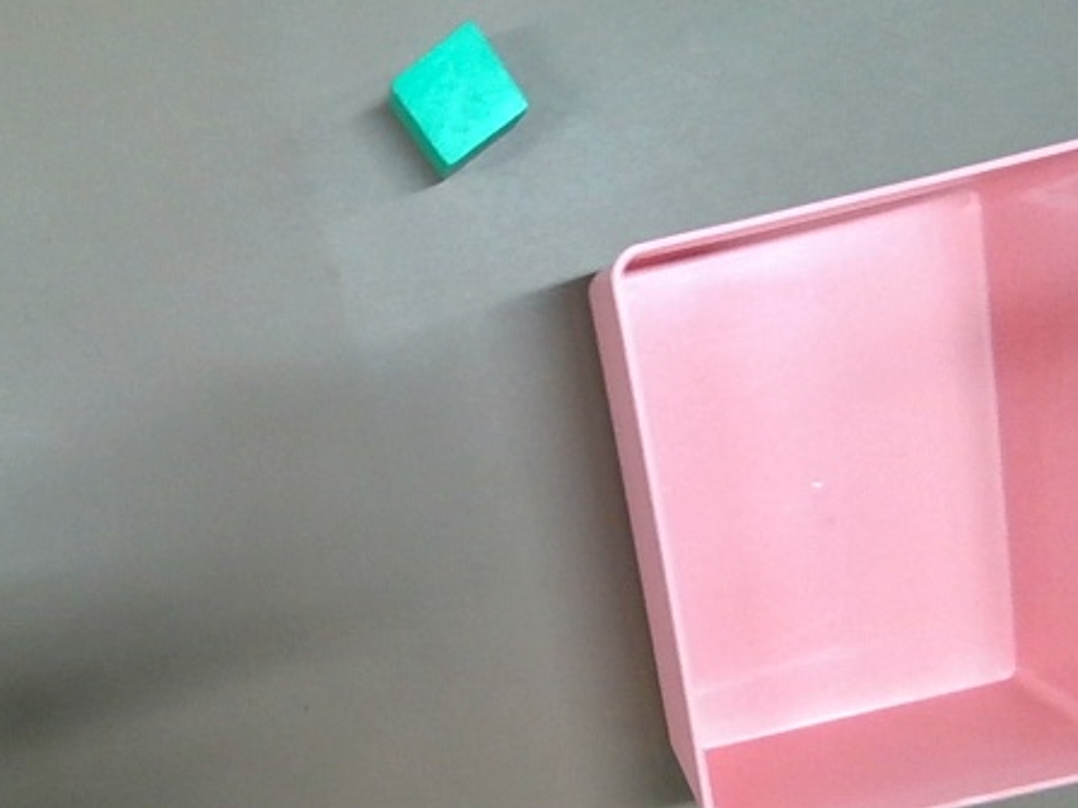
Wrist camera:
(1) The green cube width? Round it.
Solution: 2 inches.
(2) In this picture, how far from the camera is the green cube? Round it.
Solution: 18 inches.
